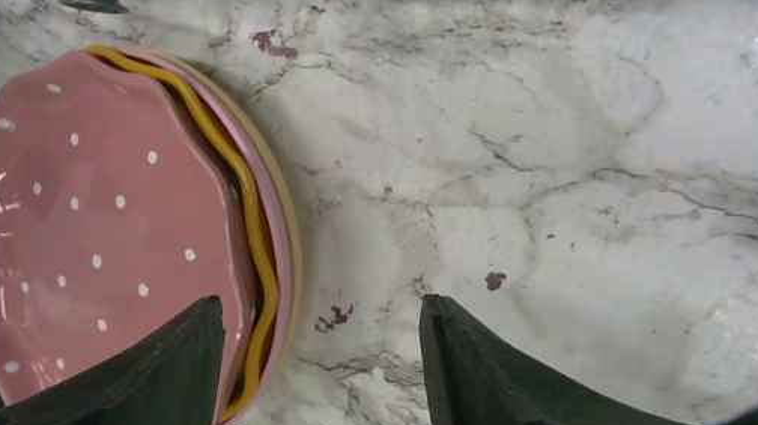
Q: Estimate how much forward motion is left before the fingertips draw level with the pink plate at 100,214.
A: Something like 10.7 cm.
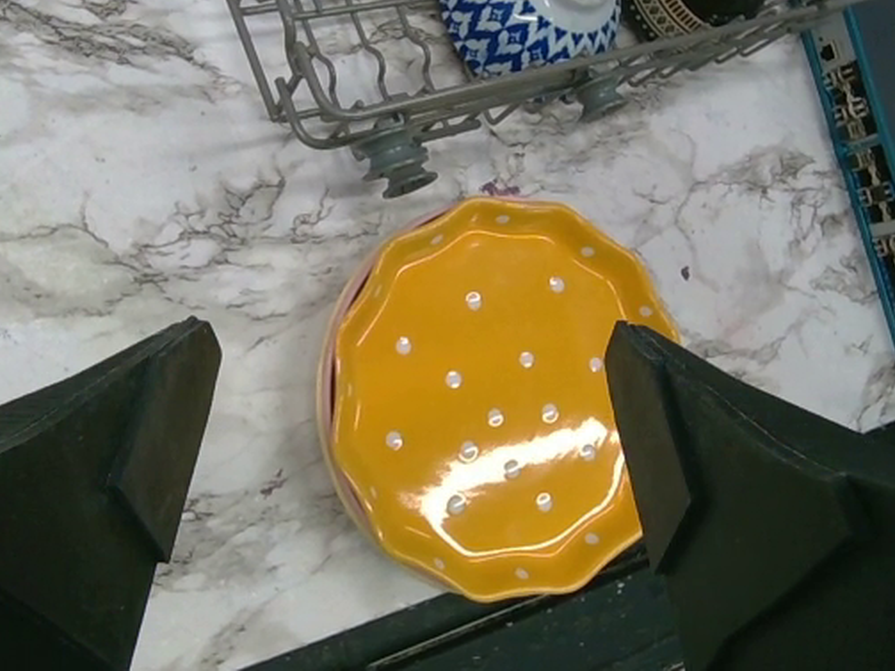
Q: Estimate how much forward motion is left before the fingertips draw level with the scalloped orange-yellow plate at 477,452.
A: Something like 6.5 cm.
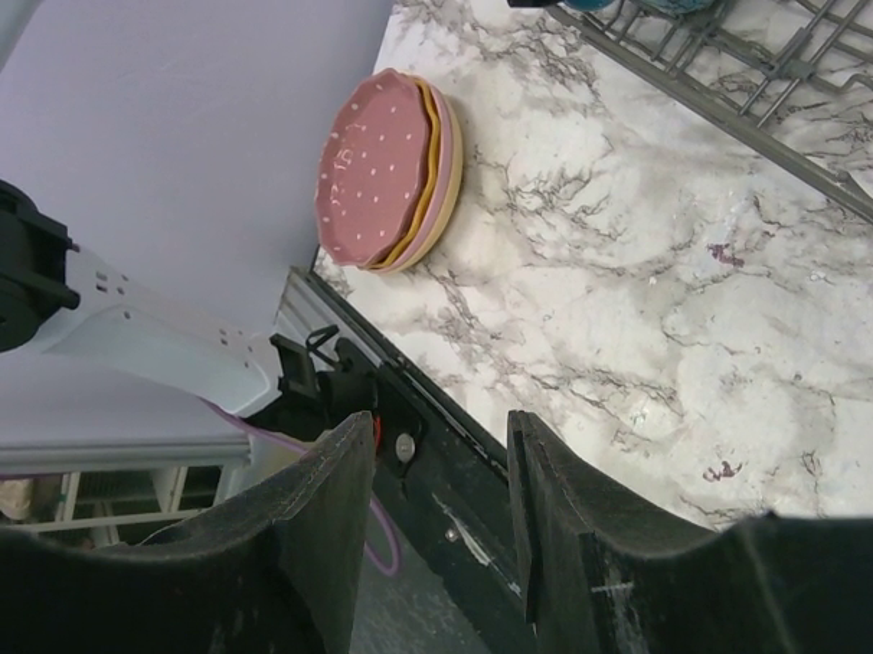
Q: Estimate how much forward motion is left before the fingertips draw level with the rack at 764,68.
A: Something like 25.4 cm.
